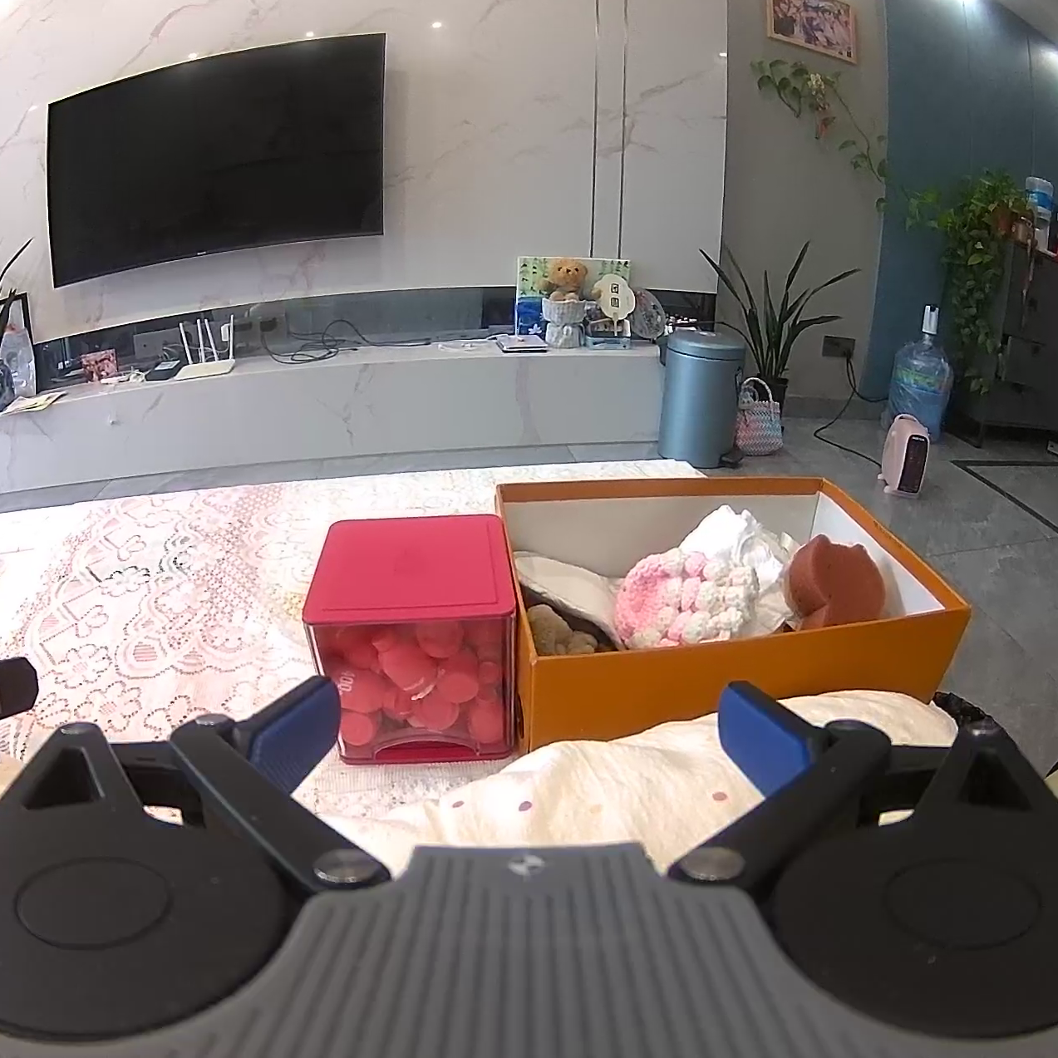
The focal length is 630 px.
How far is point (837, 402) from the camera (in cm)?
237.4
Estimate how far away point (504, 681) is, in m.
0.36
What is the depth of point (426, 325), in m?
2.02
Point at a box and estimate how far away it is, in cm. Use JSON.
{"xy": [409, 609], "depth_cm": 32.7}
